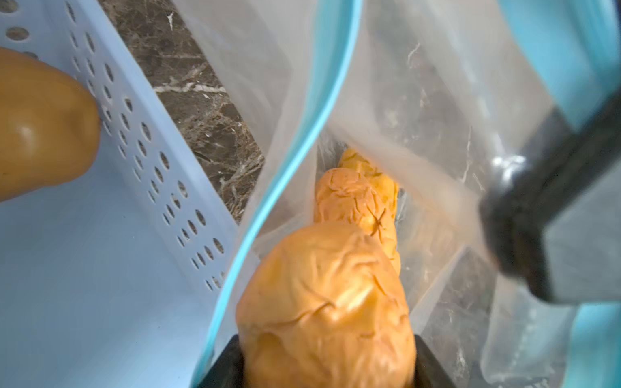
Is the wrinkled orange potato at (x=327, y=322) less than 170 millimeters away from where the picture was taken? (Y/N)
Y
which one closer to camera, pixel (x=20, y=146) or pixel (x=42, y=270)? Tell me briefly.
Pixel (x=20, y=146) is nearer the lens.
how far away is pixel (x=13, y=60) from the camera in this shot
Tell me briefly.
Depth: 123 millimeters.
Check the photo: how much farther is pixel (x=66, y=38) than pixel (x=176, y=156)? Tell me briefly.
Depth difference is 24 millimeters.
What is the true 3D distance from pixel (x=20, y=146) to the wrinkled orange potato at (x=327, y=322)? Tell me briefly.
Estimated: 148 millimeters.
which of pixel (x=137, y=143) and pixel (x=167, y=284) does the camera see from farther away
Tell me briefly.
It would be pixel (x=167, y=284).
Taking depth into account, what's the distance between pixel (x=167, y=284) and pixel (x=176, y=156)? Tell me briefly.
Best guess: 89 millimeters.
